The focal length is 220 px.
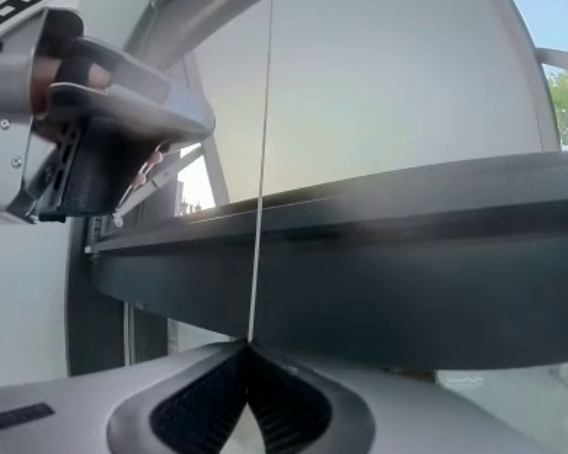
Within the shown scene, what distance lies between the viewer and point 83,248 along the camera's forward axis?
1.068 ft

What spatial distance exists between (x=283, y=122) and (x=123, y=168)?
0.448 meters

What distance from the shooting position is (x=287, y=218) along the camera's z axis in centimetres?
13.0

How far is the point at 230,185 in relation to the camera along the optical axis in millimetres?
614

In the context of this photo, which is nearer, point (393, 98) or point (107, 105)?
point (107, 105)

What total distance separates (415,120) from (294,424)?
498 millimetres

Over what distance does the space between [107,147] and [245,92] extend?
1.674ft

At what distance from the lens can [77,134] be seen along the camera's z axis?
0.346 ft

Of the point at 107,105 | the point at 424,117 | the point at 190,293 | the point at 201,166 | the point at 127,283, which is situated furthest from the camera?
the point at 201,166

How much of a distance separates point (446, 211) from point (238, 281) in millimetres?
133

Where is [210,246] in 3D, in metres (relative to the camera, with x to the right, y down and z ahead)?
(-0.059, 0.016, 0.170)

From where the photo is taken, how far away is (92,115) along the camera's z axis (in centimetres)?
10.1

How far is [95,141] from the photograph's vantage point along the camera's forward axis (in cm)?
11.3

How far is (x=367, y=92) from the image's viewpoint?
1.359 ft

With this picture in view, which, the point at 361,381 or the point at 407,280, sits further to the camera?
the point at 407,280

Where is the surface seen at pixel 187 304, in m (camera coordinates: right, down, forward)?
(-0.086, 0.071, 0.180)

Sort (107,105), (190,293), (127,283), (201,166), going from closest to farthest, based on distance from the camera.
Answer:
1. (107,105)
2. (190,293)
3. (127,283)
4. (201,166)

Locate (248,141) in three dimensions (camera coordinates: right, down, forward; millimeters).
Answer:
(-91, -227, 560)

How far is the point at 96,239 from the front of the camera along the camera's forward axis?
314mm

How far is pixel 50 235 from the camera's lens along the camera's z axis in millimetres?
291

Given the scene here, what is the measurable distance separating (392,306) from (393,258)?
0.080 feet

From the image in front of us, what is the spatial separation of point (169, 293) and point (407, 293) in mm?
200

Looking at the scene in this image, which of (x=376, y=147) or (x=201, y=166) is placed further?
(x=201, y=166)
